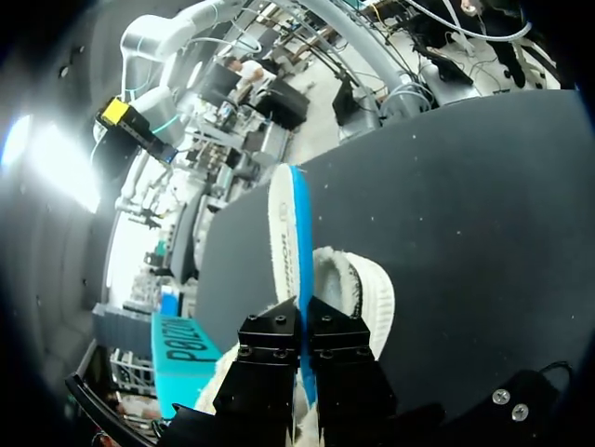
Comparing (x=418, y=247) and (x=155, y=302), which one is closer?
(x=418, y=247)

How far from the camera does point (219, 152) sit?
3.307 metres

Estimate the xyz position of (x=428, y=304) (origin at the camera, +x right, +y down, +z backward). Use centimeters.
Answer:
(9.6, 5.7, -12.1)

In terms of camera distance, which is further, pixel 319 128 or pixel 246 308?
pixel 319 128

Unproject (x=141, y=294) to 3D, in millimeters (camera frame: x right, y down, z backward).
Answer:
(-3995, 1627, -3453)

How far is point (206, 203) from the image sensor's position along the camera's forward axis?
1.207 m

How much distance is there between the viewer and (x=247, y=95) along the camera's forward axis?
1.821 meters

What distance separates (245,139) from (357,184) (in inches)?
74.21

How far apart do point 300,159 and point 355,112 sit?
2.991 ft

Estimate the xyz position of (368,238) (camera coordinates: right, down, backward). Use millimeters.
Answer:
(63, 9, -182)

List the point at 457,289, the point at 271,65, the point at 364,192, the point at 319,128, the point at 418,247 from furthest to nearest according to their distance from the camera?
1. the point at 271,65
2. the point at 319,128
3. the point at 364,192
4. the point at 418,247
5. the point at 457,289

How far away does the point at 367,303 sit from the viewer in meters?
0.112

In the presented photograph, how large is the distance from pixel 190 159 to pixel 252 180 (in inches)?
67.36

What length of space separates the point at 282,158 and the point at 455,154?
1.953 meters

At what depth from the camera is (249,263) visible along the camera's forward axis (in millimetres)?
344

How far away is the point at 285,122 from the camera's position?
6.447ft

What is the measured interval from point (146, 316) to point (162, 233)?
122.02 inches

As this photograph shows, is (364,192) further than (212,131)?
No

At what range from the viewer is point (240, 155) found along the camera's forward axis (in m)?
2.250

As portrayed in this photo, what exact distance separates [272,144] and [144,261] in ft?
13.924

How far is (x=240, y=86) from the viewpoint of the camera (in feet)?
5.984

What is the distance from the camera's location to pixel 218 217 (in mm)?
600

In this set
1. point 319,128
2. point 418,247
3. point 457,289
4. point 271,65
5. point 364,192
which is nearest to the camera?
point 457,289
